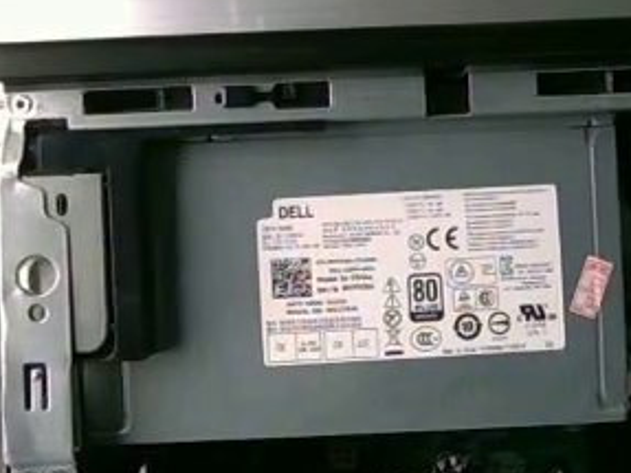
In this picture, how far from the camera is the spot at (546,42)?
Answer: Roughly 8.1 inches from the viewpoint.
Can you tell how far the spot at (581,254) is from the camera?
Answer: Roughly 8.7 inches.
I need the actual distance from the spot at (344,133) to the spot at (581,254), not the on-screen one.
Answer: It comes to 2.7 inches.
